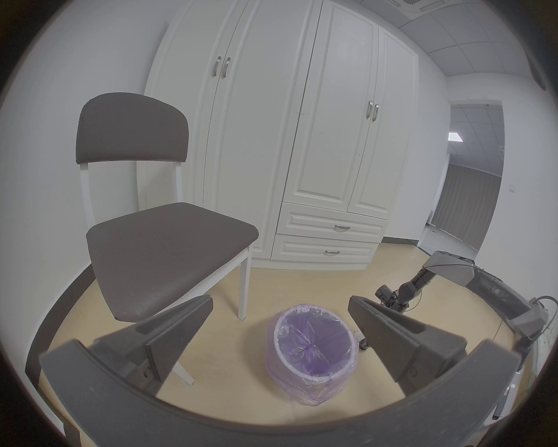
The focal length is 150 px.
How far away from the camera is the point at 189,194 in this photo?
26.82 inches

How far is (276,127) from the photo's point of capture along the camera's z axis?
0.621m

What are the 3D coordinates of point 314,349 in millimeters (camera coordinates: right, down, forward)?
(112, 385, 376)

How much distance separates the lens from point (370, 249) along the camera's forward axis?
39.71 inches

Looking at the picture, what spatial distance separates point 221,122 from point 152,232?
0.557 m

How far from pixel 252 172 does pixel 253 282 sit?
1.925 ft

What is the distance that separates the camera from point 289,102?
57.9cm

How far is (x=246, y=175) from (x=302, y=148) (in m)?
0.302

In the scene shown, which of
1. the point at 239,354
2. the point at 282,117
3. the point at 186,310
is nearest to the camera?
the point at 186,310

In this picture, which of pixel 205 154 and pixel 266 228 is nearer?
pixel 205 154

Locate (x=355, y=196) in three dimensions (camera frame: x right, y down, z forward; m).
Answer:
(0.454, -0.163, 0.822)

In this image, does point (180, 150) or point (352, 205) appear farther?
point (352, 205)

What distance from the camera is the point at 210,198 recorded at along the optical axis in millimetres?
709

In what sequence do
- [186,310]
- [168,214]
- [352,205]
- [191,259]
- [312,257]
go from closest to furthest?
[186,310] < [191,259] < [168,214] < [352,205] < [312,257]

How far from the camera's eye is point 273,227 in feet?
2.702

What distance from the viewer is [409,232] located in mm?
1768

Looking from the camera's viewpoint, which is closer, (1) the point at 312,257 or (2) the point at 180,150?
(2) the point at 180,150

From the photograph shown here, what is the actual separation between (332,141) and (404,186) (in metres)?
1.467

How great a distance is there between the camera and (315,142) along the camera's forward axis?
2.204 feet

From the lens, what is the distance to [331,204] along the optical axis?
0.817 m

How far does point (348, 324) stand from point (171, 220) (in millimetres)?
868

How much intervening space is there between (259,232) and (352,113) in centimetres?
81.2

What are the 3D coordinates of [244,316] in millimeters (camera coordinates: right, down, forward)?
(-146, 394, 578)
